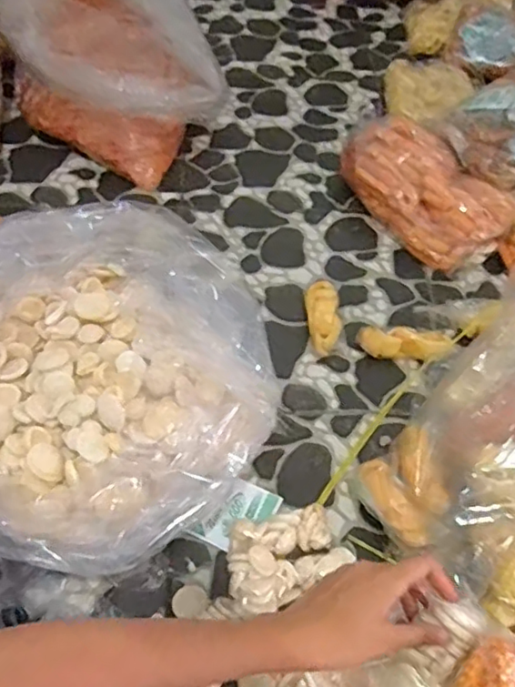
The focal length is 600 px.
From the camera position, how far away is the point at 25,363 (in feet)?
2.164

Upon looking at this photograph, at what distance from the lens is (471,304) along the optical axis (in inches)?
34.86

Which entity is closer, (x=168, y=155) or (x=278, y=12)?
(x=168, y=155)

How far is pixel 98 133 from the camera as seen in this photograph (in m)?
0.996

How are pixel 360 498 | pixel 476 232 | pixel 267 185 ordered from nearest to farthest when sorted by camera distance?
pixel 360 498 < pixel 476 232 < pixel 267 185

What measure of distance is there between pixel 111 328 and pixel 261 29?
914 millimetres

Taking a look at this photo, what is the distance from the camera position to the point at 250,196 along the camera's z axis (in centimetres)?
104.8

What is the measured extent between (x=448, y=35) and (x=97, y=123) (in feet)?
2.454

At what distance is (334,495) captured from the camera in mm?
749

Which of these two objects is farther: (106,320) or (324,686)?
(106,320)

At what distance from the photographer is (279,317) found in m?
0.909

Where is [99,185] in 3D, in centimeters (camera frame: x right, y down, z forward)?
(-26.7, -26.7, 102.8)

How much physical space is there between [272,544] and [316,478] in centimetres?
11.7

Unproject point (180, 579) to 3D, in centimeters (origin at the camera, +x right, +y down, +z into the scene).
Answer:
(-8.8, 26.8, 67.4)

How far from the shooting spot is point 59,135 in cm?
103.4

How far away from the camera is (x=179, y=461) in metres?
0.610

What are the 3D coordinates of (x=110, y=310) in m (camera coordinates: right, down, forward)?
(-0.166, -0.037, 0.680)

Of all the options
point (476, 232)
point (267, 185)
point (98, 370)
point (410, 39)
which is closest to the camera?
point (98, 370)

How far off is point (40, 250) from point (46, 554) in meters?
0.304

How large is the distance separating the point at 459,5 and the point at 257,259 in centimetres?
73.3

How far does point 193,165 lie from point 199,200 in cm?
8.8

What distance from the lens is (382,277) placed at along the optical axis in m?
0.957

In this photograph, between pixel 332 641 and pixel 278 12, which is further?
pixel 278 12
